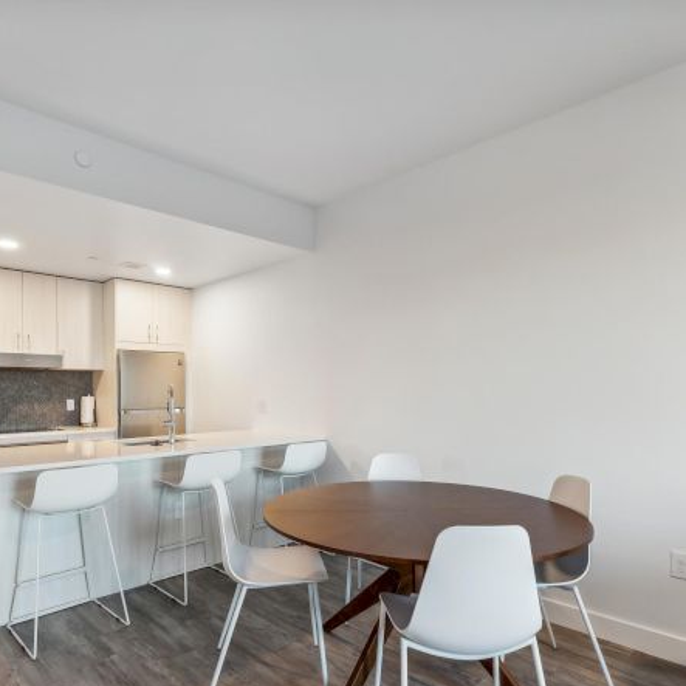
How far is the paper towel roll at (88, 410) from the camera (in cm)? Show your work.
Opposite edges: (87, 394), (87, 427)
Real size ~ 33.1 cm
Apparent size = 427 - 394 = 33 px
Focal length ~ 500 px
Distance from the camera = focal length * real size / apparent size = 500 * 33.1 / 33 = 501.5 cm
